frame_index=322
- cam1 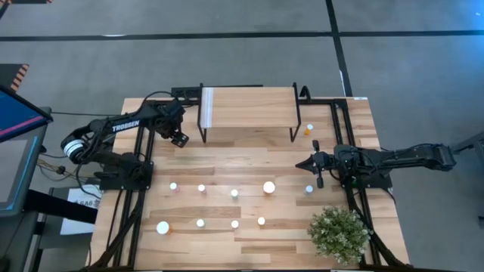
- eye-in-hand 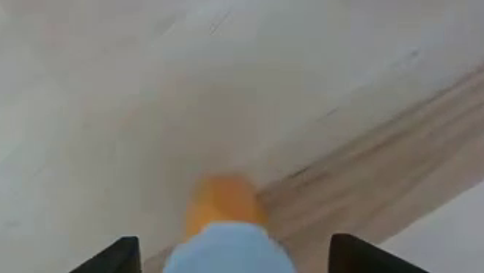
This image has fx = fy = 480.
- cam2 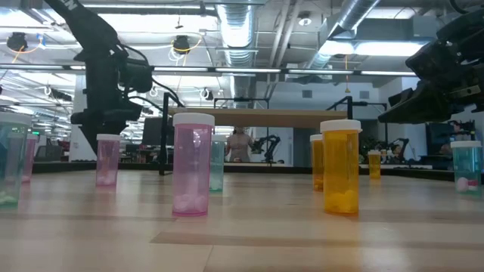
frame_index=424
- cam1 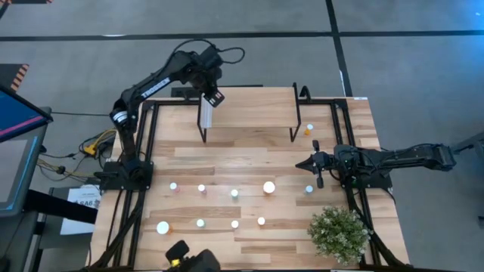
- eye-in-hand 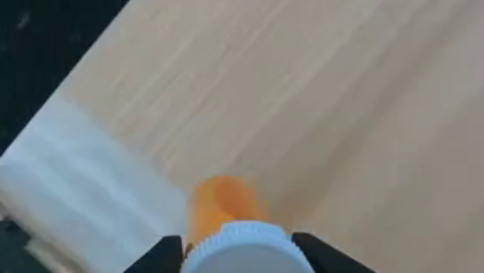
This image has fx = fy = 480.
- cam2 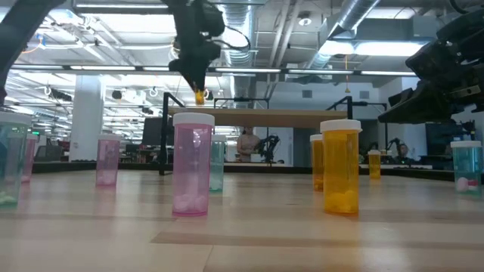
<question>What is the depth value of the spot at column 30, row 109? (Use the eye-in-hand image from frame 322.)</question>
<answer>It's about 0.136 m away.</answer>
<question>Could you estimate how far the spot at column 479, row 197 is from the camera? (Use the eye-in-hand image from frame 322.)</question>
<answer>Close to 0.149 m.</answer>
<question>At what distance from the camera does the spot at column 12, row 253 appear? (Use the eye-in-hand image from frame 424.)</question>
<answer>0.141 m.</answer>
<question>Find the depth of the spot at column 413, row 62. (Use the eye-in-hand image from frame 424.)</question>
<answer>Somewhere near 0.182 m.</answer>
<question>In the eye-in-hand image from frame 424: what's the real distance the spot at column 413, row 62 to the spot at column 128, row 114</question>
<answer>Straight line: 0.106 m.</answer>
